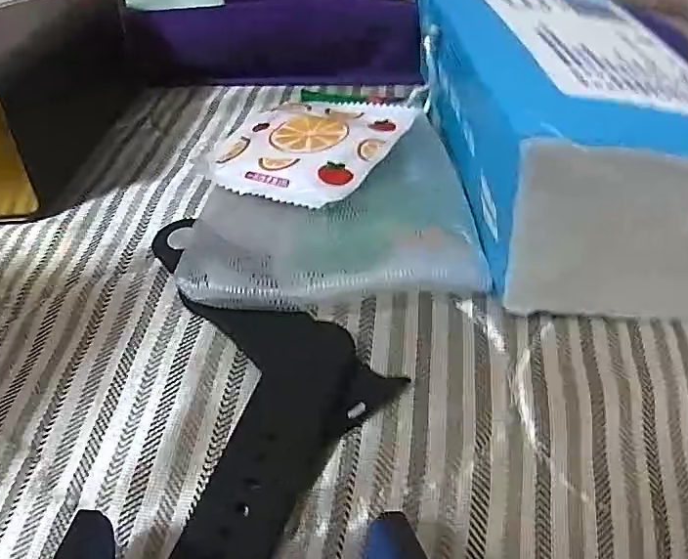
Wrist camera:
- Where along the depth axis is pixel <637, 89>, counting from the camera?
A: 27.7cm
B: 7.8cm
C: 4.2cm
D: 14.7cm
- D
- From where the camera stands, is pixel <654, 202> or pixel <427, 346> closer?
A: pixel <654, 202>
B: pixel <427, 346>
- A
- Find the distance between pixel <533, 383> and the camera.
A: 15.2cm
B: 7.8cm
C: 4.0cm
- A
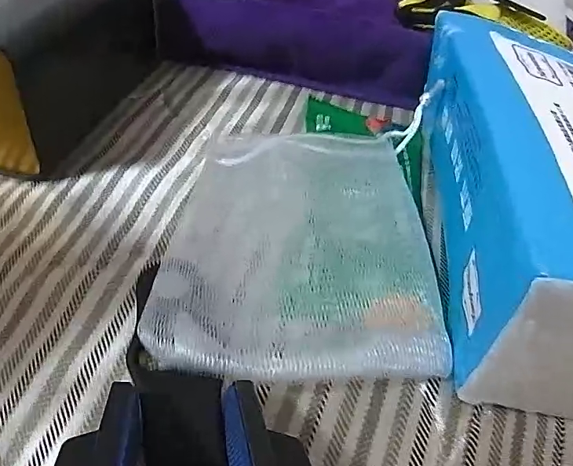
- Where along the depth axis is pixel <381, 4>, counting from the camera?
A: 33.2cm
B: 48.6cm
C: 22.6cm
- A
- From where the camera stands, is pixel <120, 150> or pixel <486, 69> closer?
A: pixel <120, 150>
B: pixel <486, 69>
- B
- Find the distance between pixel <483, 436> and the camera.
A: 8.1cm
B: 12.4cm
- B
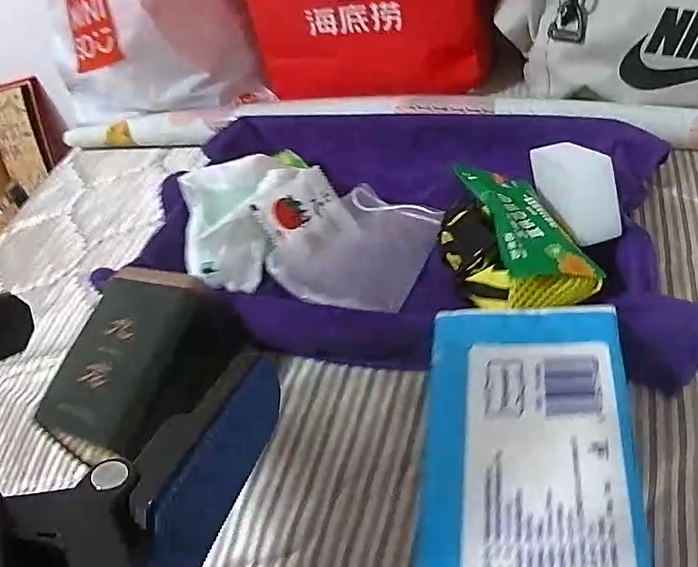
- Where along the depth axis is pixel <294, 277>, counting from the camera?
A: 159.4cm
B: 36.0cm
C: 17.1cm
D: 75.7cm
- B
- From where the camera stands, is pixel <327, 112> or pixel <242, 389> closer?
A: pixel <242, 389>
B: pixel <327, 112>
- A
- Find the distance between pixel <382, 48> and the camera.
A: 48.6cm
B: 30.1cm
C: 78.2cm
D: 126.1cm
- A
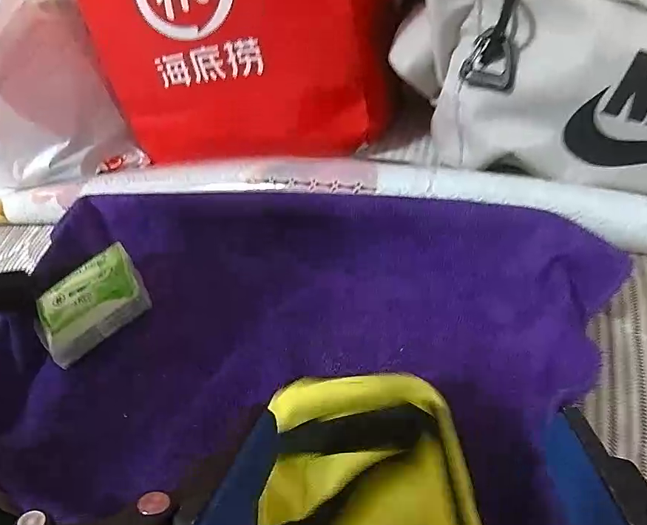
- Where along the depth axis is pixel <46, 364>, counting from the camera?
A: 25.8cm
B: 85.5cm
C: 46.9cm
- A
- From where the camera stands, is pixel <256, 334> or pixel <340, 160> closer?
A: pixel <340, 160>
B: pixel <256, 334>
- B
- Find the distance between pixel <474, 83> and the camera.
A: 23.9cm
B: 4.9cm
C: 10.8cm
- A
